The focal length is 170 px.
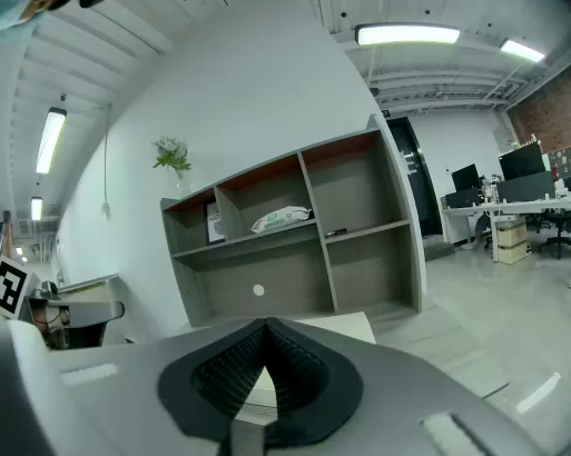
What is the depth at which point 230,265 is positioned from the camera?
68.6 cm

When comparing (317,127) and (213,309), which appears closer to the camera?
(317,127)

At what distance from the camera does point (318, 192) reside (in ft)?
1.958

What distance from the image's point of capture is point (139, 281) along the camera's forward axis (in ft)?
2.936

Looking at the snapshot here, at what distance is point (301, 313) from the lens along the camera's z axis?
61.7 centimetres

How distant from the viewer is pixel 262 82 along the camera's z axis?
64.2 cm

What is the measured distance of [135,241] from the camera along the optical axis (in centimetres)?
88.9

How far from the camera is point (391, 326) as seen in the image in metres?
0.391

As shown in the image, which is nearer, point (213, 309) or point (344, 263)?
point (344, 263)

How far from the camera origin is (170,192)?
0.783 meters

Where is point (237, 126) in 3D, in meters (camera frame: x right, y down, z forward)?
(-0.205, -0.462, 0.675)

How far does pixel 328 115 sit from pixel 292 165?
26.4cm

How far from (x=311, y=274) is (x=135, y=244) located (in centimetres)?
116.2

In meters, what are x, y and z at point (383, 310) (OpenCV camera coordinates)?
(0.326, 0.265, 0.481)

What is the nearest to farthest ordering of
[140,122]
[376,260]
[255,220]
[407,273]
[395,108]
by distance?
[407,273]
[376,260]
[255,220]
[140,122]
[395,108]

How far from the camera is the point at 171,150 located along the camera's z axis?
1.855ft

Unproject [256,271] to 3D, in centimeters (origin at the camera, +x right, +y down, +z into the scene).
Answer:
(-11.6, 17.9, 66.0)

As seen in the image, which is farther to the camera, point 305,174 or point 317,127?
point 317,127

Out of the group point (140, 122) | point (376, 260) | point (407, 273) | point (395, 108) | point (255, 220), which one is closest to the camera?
point (407, 273)

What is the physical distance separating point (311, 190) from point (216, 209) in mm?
424

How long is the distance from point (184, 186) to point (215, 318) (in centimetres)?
64.1

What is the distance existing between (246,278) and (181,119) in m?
0.942

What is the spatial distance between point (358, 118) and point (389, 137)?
0.425ft
